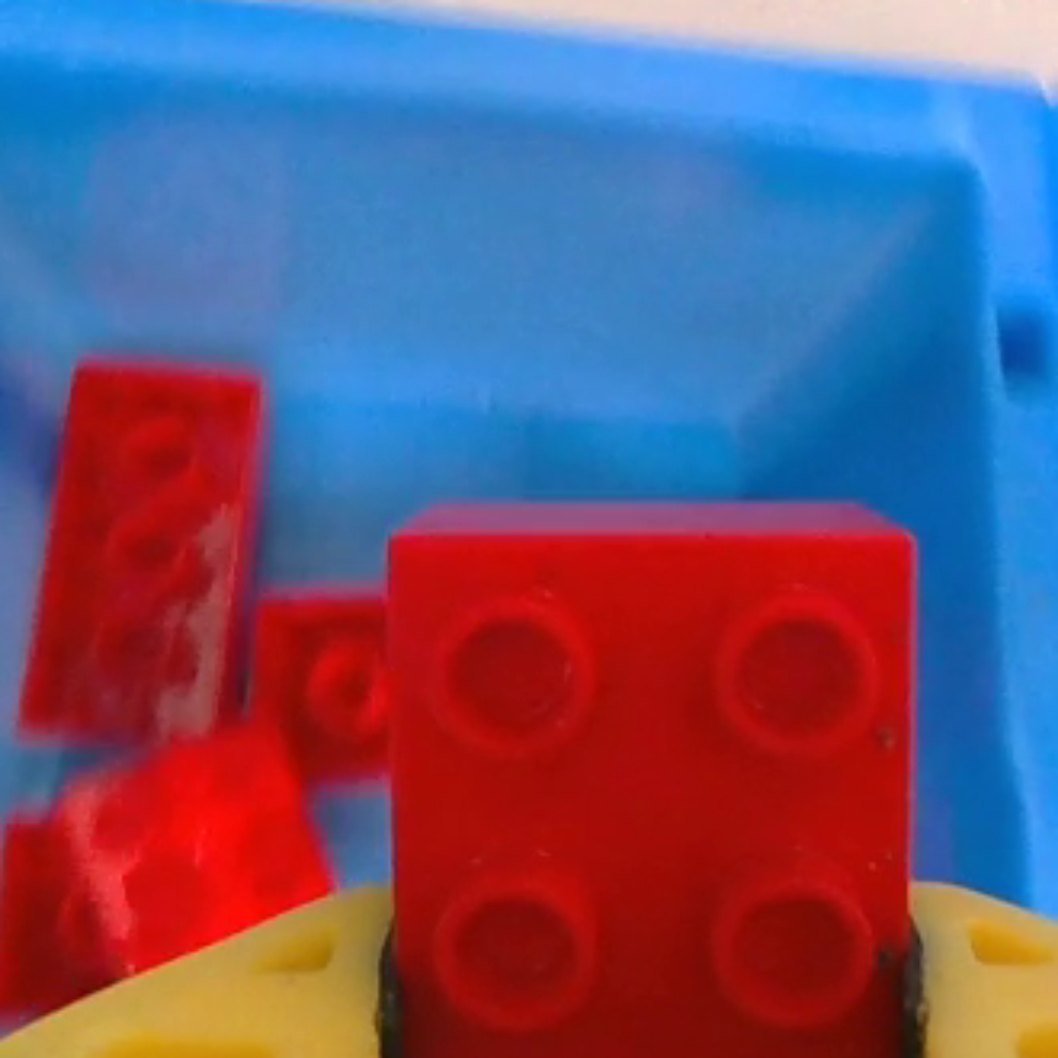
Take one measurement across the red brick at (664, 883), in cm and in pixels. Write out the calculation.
True size ≈ 3.0 cm
Endpoints: (395, 883), (908, 883)
Size in pixels = 908 - 395 = 513 px
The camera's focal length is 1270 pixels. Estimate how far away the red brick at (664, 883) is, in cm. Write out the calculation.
Distance from the camera = focal length * true size / size in pixels = 1270 * 3.0 / 513 = 7.4 cm
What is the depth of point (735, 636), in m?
0.07
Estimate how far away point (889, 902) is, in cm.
7.4
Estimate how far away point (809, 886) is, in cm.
7.1
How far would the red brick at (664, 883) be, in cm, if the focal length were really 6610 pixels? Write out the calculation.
Distance from the camera = focal length * true size / size in pixels = 6610 * 3.0 / 513 = 38.7 cm
